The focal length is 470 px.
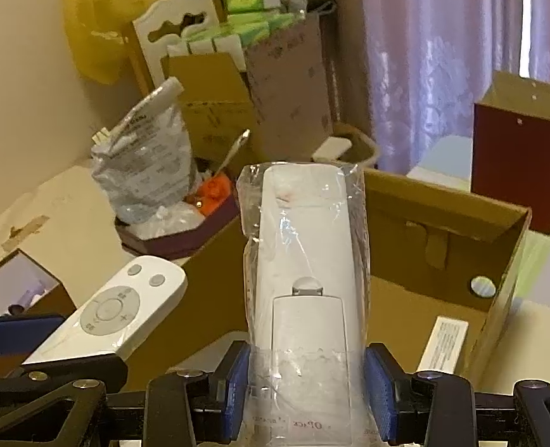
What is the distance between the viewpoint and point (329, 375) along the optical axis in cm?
13.1

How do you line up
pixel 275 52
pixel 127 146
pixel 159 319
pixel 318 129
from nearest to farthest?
pixel 159 319, pixel 127 146, pixel 275 52, pixel 318 129

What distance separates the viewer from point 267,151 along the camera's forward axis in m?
1.19

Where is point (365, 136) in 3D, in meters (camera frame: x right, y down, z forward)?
(0.354, -0.348, 1.832)

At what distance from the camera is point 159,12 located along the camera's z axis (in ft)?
4.21

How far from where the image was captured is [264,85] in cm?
113.4

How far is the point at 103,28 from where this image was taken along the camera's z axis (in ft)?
4.16

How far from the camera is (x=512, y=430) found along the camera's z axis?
3.09 inches

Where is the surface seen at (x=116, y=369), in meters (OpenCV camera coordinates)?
(-0.066, 0.060, 0.183)

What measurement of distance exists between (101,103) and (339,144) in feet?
2.75

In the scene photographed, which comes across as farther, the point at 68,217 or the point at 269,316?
the point at 68,217

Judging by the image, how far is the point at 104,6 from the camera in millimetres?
1249

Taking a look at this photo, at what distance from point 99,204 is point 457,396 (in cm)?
133.7

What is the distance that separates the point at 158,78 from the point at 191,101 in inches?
8.17

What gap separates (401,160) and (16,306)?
1.42m

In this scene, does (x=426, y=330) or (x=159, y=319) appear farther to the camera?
(x=426, y=330)

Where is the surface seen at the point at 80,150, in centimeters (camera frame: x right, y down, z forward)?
(-68.7, -25.8, 155.7)

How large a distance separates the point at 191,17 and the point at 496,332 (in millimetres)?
1342

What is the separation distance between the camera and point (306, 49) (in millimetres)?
1275

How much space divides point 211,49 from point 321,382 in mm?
1082

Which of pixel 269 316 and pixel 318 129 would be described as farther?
pixel 318 129

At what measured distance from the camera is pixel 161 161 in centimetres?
111.2

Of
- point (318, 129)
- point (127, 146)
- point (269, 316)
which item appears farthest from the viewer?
point (318, 129)
